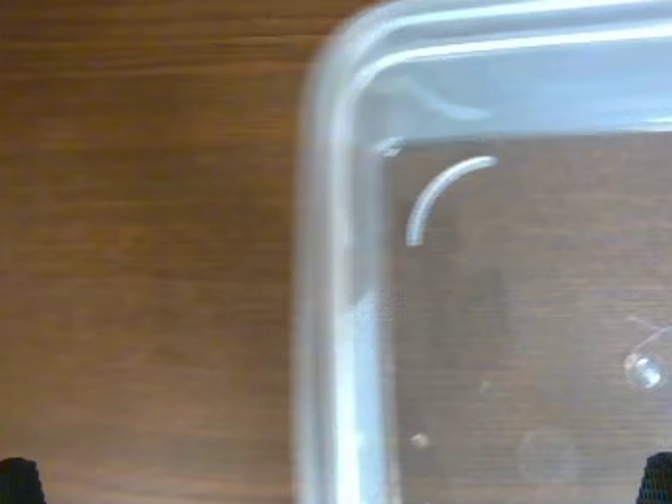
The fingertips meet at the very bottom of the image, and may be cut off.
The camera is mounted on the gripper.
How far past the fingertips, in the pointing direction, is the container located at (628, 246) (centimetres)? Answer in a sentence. The along-axis distance from the fingertips to the container located at (628, 246) works out to 12.0 centimetres.
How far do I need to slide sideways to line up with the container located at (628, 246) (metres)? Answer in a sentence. Taken left-right from the claw, the container located at (628, 246) is located 0.095 metres right.
